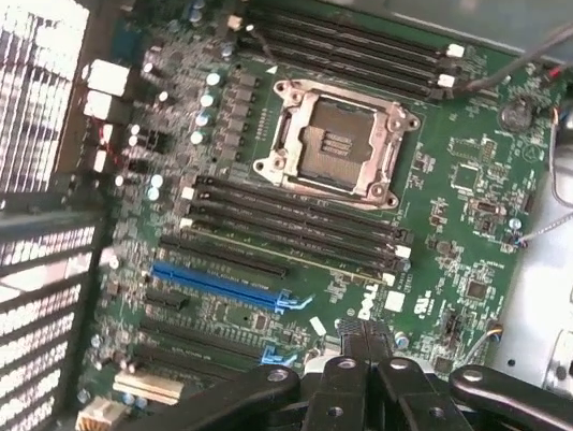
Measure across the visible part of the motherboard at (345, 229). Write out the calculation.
Real span ≈ 28.8 cm
Edges: (112, 172), (513, 270)
Span in pixels = sqrt((513 - 112)^2 + (270 - 172)^2) = 413 px
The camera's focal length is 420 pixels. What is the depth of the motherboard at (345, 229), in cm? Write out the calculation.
Depth = focal length * real span / span in pixels = 420 * 28.8 / 413 = 29.3 cm
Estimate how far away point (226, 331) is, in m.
0.299
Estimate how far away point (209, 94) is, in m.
0.288
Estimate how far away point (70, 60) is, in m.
0.247
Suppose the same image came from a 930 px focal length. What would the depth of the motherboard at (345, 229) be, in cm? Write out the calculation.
Depth = focal length * real span / span in pixels = 930 * 28.8 / 413 = 64.9 cm
